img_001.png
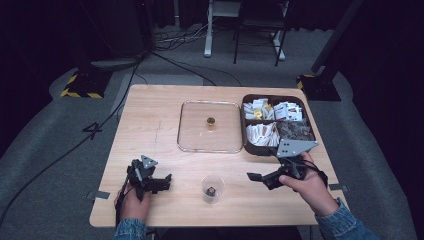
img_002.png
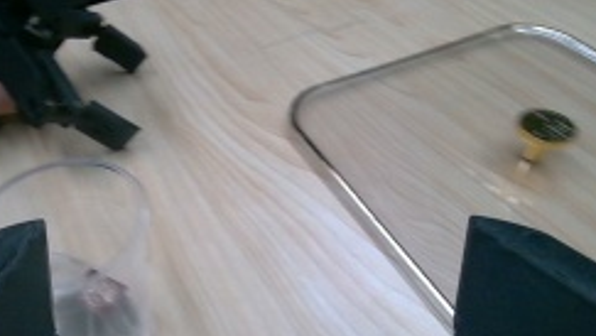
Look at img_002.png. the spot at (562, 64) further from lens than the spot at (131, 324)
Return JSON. {"estimate": true}
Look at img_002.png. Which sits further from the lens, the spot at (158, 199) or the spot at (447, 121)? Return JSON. {"estimate": "spot at (447, 121)"}
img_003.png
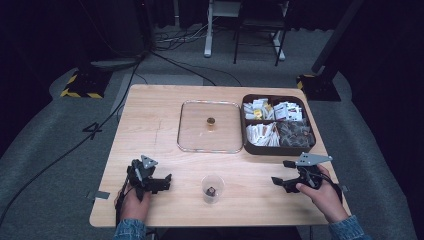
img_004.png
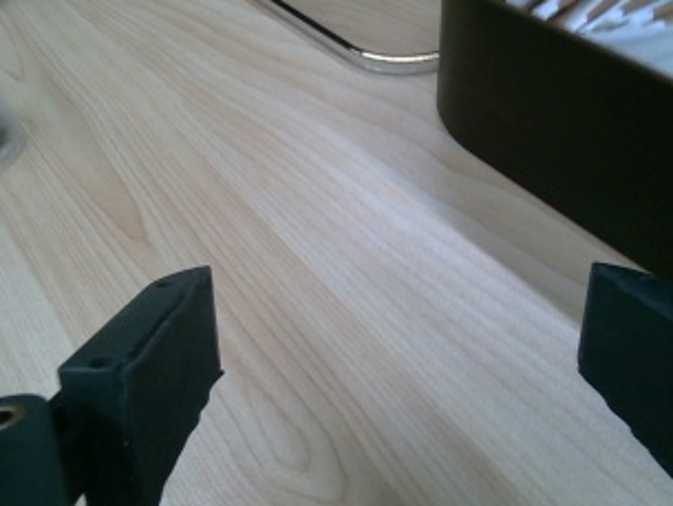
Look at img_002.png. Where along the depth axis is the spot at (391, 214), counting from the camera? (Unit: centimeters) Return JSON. {"estimate_cm": 33.1}
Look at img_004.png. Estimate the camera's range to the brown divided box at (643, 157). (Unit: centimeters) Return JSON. {"estimate_cm": 12.8}
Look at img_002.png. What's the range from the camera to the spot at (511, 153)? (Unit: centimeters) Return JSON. {"estimate_cm": 37.6}
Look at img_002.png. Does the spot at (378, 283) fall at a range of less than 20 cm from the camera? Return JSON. {"estimate": false}
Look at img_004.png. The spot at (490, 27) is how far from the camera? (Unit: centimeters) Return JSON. {"estimate_cm": 14.5}
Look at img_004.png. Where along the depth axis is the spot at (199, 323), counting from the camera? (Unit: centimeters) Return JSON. {"estimate_cm": 8.9}
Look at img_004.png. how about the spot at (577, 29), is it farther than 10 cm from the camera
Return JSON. {"estimate": true}
